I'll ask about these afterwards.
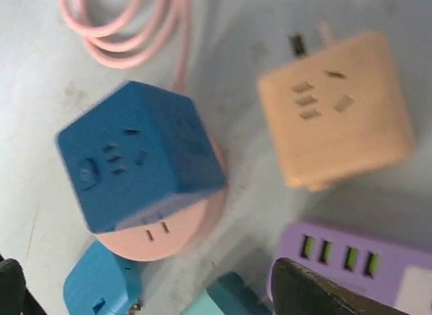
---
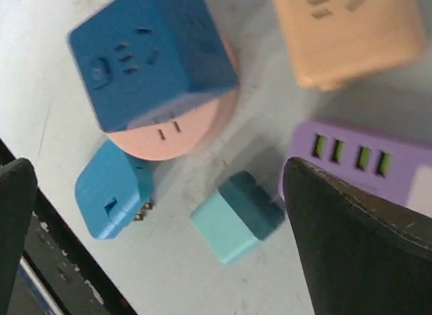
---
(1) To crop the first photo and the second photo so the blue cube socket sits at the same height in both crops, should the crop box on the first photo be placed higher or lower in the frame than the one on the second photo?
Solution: Lower.
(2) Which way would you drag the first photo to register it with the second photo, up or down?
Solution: Up.
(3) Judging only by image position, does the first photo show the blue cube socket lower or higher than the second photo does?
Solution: Lower.
